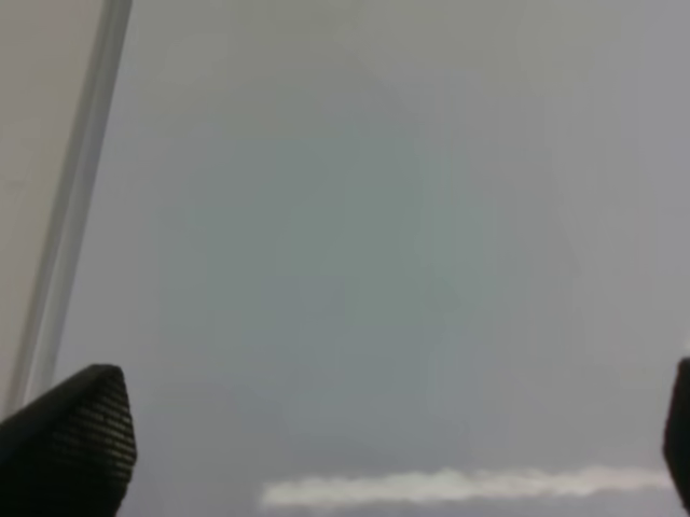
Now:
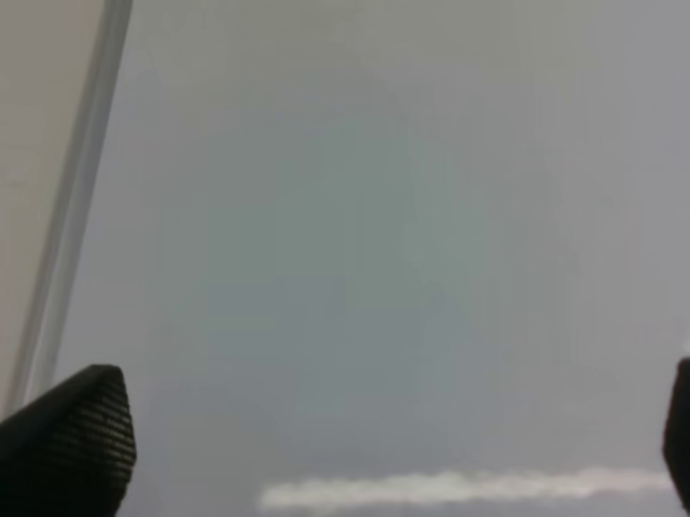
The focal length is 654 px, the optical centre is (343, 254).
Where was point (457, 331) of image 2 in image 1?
[457, 330]
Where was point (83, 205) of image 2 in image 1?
[83, 205]
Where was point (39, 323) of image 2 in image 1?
[39, 323]
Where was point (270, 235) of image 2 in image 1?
[269, 234]
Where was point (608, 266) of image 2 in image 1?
[608, 265]
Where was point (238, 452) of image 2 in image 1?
[238, 452]
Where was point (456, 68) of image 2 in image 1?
[456, 67]
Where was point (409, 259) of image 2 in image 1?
[408, 258]
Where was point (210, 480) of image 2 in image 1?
[210, 480]
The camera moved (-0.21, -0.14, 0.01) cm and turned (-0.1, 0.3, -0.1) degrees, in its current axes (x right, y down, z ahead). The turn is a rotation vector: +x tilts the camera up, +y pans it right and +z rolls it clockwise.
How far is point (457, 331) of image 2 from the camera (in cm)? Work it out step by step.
Same point in image 1: (457, 330)
Lens distortion: small
With the camera's turn undone = (457, 330) rotated by (0.1, -0.3, 0.1) degrees = (453, 329)
Parallax in x = 453 - 457 = -4 px, too small to triangulate
Depth ≈ 38.7 cm
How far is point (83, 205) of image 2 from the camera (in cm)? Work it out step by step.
Same point in image 1: (83, 205)
Lens distortion: small
With the camera's turn undone = (83, 205) rotated by (0.1, -0.3, 0.1) degrees = (79, 203)
Parallax in x = 79 - 83 = -4 px, too small to triangulate
Depth ≈ 42.7 cm
